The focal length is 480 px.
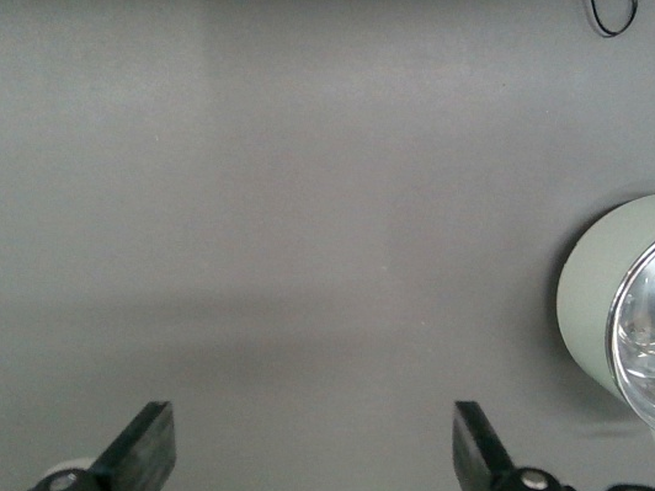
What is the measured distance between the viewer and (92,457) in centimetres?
63.2

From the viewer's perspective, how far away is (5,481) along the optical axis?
2.111 feet

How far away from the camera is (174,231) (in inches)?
22.71

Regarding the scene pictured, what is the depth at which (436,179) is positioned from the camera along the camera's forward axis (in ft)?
1.832

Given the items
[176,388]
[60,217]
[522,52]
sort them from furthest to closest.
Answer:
[176,388]
[60,217]
[522,52]

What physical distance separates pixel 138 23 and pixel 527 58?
0.438 meters

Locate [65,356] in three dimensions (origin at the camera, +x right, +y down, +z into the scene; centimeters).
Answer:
(-33.5, 14.2, 60.9)

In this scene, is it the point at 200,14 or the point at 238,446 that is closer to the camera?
the point at 200,14

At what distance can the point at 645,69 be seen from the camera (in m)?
0.529

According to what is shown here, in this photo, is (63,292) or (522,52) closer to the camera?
(522,52)

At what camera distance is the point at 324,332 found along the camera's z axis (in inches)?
23.47

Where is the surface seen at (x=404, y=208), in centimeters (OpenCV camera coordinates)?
(9.1, -4.4, 56.5)

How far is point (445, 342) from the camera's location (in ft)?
1.950

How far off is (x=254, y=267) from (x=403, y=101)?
0.263m

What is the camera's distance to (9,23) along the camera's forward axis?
53.8cm

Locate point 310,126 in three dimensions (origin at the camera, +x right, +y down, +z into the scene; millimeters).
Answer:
(-19, -137, 550)

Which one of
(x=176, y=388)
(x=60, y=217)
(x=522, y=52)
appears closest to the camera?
(x=522, y=52)

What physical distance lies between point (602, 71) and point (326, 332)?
442 millimetres

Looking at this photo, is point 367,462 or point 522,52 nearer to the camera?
point 522,52

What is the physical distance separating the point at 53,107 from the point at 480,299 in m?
0.555

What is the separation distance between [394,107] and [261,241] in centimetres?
22.1

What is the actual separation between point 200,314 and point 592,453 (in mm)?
545

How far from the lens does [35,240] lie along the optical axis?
58.3cm
